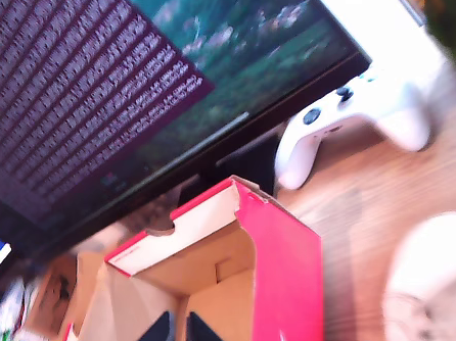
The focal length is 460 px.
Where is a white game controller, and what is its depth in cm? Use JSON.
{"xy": [386, 103], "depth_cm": 39.7}
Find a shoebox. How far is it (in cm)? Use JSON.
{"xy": [239, 261], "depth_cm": 47.0}
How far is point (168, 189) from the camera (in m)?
0.487
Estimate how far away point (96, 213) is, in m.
0.560
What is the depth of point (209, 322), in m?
0.492
